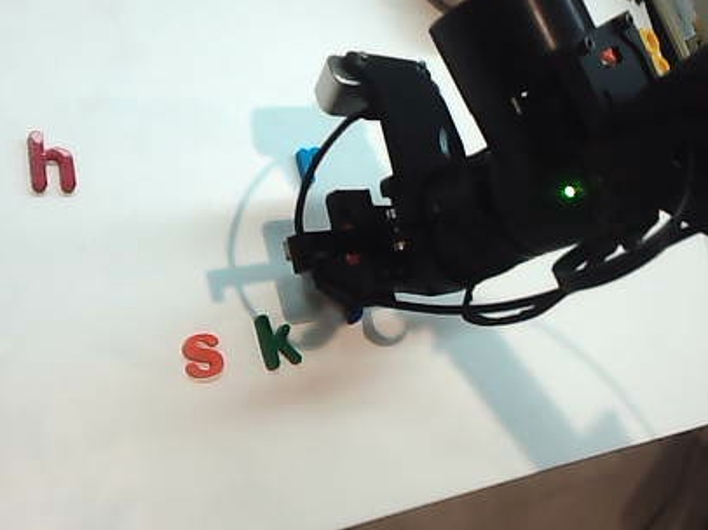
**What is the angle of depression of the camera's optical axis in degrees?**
Approx. 58 degrees.

